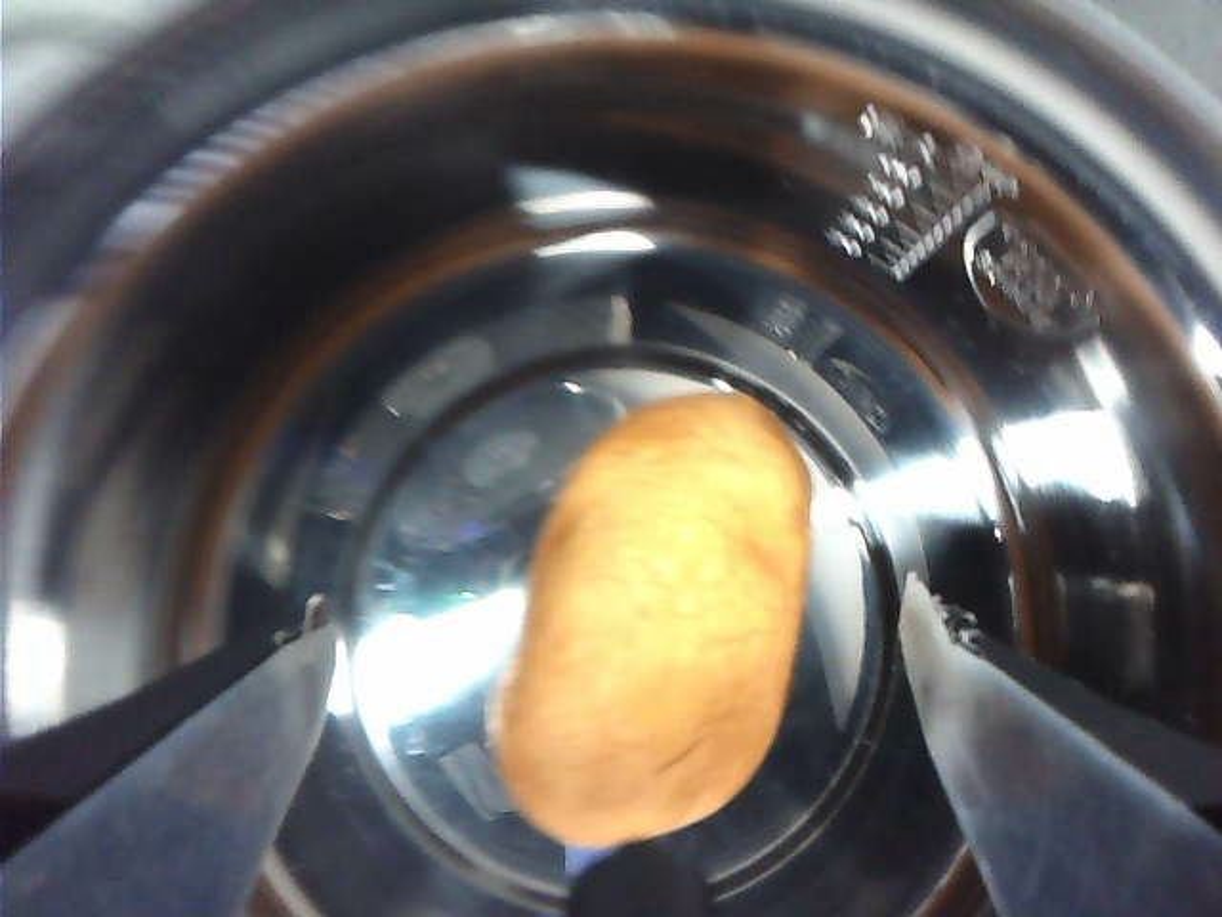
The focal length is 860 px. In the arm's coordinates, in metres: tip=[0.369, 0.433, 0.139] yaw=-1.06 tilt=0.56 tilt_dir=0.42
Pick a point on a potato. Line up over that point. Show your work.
Potato: at (659, 612)
Going straight down, the gripper lands at: (622, 622)
Gap right in the picture ≈ 0.005 m
Gap up in the picture ≈ 0.002 m
Picture right, in the arm's axes = (cos(yaw), sin(yaw)) = (cos(-1.06), sin(-1.06)) = (0.489, -0.872)
Picture up, in the arm's axes = (-sin(yaw), cos(yaw)) = (0.872, 0.489)
Move = gap right × picture right + gap up × picture up = 0.005 × (0.489, -0.872) + 0.002 × (0.872, 0.489) = (0.004, -0.003) m
Goal = tip + move = (0.369, 0.433) + (0.004, -0.003) = (0.373, 0.430) m
Distance to move = √(0.004² + (-0.003)²) = 0.005 m
Lined up already (within 0.02 m)? 0.005 < 0.02, so yes
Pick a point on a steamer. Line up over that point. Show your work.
Steamer: at (993, 442)
Going straight down, the gripper lands at: (622, 622)
Gap right in the picture ≈ 0.077 m
Gap up in the picture ≈ 0.037 m
Picture right, in the arm's axes = (cos(yaw), sin(yaw)) = (cos(-1.06), sin(-1.06)) = (0.489, -0.872)
Picture up, in the arm's axes = (-sin(yaw), cos(yaw)) = (0.872, 0.489)
Move = gap right × picture right + gap up × picture up = 0.077 × (0.489, -0.872) + 0.037 × (0.872, 0.489) = (0.070, -0.049) m
Goal = tip + move = (0.369, 0.433) + (0.070, -0.049) = (0.439, 0.384) m
Distance to move = √(0.070² + (-0.049)²) = 0.085 m
Lined up already (within 0.02 m)? 0.085 ≥ 0.02, so no
